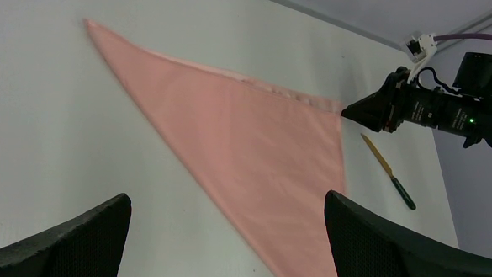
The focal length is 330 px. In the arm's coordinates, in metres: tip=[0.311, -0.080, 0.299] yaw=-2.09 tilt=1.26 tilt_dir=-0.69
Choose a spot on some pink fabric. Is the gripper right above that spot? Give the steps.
Pink fabric: at (257, 142)
Spot straight below the gripper: (108, 240)
Offset right in the image ≈ 0.215 m
Offset up in the image ≈ 0.163 m
Image right, in the arm's axes = (cos(yaw), sin(yaw)) = (cos(-2.09), sin(-2.09)) = (-0.496, -0.868)
Image up, in the arm's axes = (-sin(yaw), cos(yaw)) = (0.868, -0.496)
Move = offset right · image right + offset up · image up = 0.215 · (-0.496, -0.868) + 0.163 · (0.868, -0.496) = (0.035, -0.267) m
New position = tip + move = (0.311, -0.080) + (0.035, -0.267) = (0.346, -0.347) m
Distance to move = √(0.035² + (-0.267)²) = 0.269 m
Lined up (within 0.02 m)? 0.269 ≥ 0.02, so no
